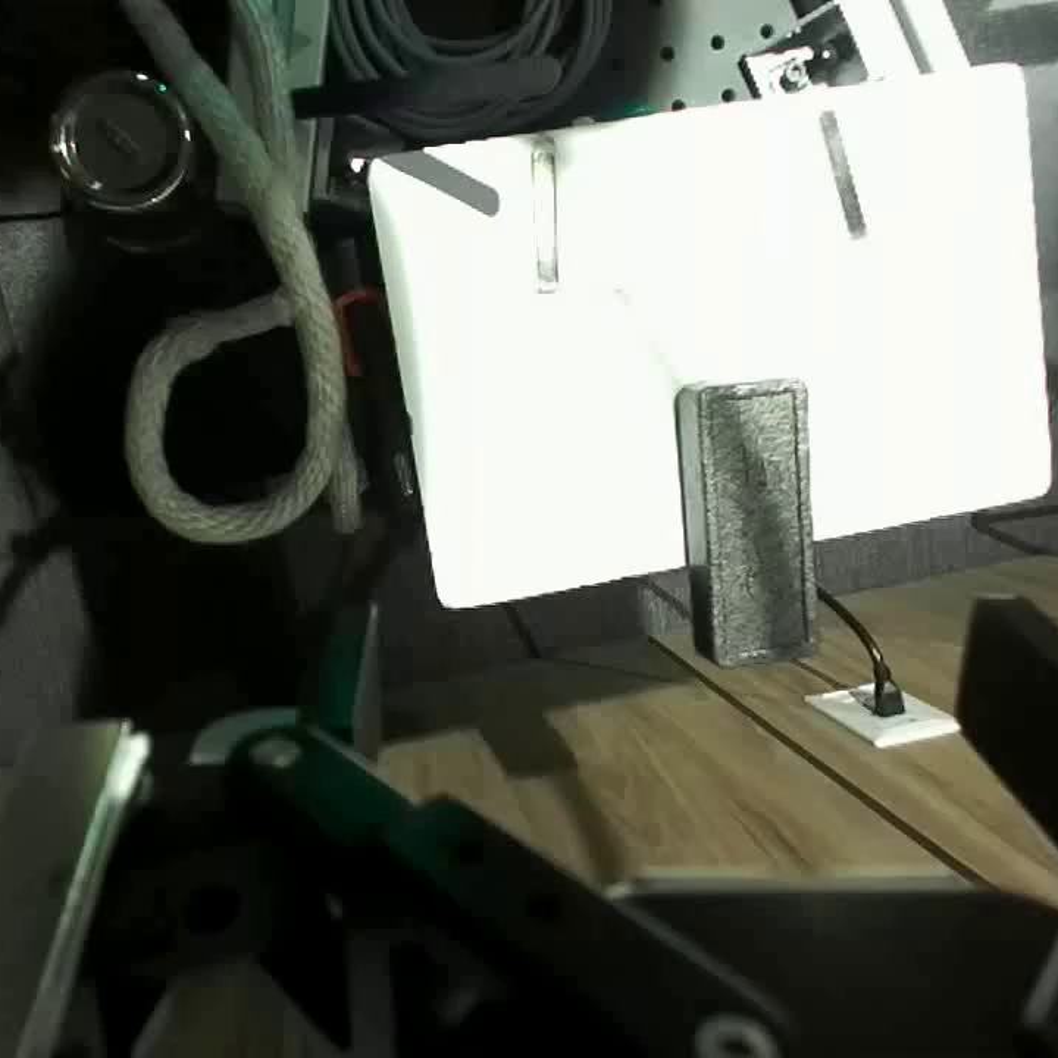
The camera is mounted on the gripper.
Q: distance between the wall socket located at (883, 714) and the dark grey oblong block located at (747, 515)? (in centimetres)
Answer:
59.5 cm
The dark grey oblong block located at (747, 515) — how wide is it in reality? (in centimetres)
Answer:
5.7 cm
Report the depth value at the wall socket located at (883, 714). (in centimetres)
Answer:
99.5 cm
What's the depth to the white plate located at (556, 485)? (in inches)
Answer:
19.0 in
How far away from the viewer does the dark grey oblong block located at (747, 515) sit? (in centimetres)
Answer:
48.6 cm
